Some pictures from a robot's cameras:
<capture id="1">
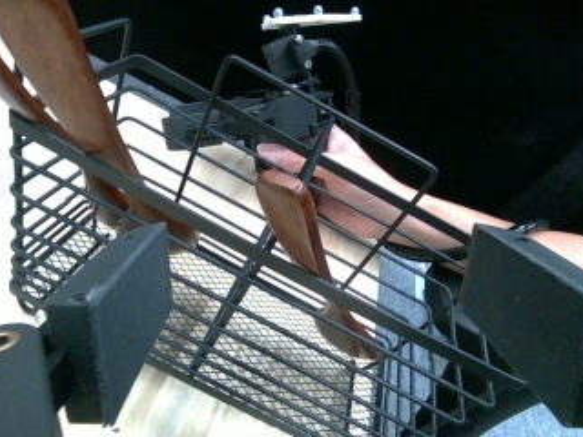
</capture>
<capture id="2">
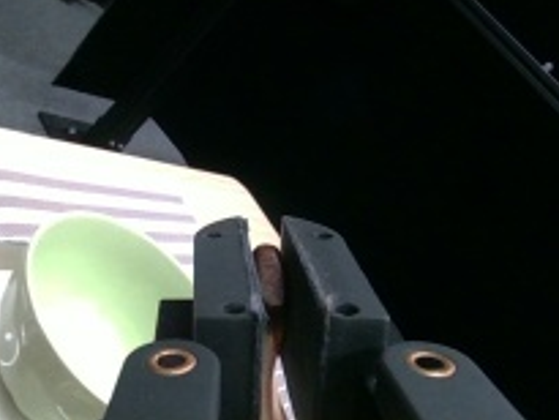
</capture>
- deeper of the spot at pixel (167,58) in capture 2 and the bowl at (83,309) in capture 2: the spot at pixel (167,58) in capture 2
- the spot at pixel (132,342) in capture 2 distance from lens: 33.2 cm
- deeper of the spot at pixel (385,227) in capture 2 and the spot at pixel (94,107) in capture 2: the spot at pixel (94,107) in capture 2
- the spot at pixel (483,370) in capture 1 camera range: 14.0 cm
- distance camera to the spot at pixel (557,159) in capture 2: 129.8 cm
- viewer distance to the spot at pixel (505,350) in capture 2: 134.5 cm
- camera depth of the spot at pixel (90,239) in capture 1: 25.7 cm
